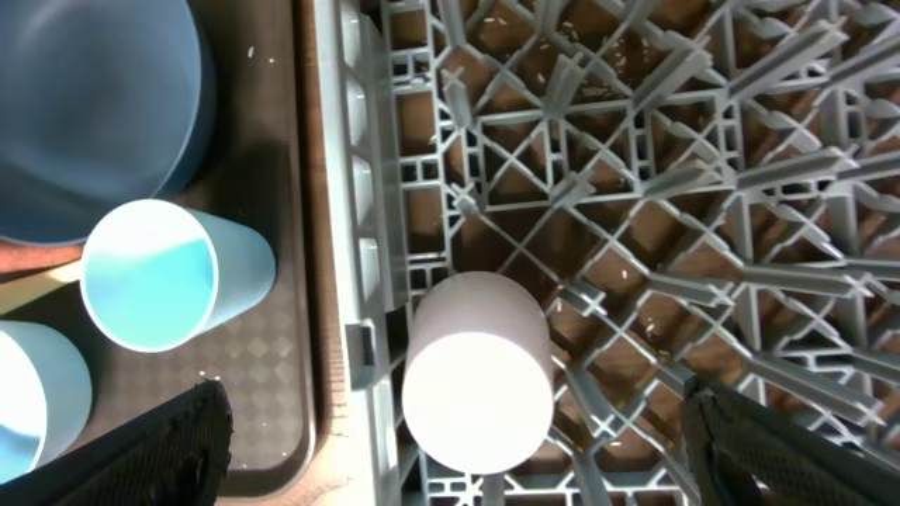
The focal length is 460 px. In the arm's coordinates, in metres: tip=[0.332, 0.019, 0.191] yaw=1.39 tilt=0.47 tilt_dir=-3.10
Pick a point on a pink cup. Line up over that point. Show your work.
Pink cup: at (476, 368)
Spot straight below the gripper: (468, 350)
Error right in the image: about 0.002 m
Error up in the image: about -0.007 m
Image right, in the arm's axes = (cos(yaw), sin(yaw)) = (cos(1.39), sin(1.39)) = (0.180, 0.984)
Image up, in the arm's axes = (-sin(yaw), cos(yaw)) = (-0.984, 0.180)
Move = error right * image right + error up * image up = 0.002 * (0.180, 0.984) + (-0.007) * (-0.984, 0.180) = (0.007, 0.001) m
Target = tip + move = (0.332, 0.019) + (0.007, 0.001) = (0.339, 0.020) m
Length of the move = sqrt(0.007^2 + 0.001^2) = 0.007 m
Lined up to begin with (within 0.02 m)? 0.007 < 0.02, so yes
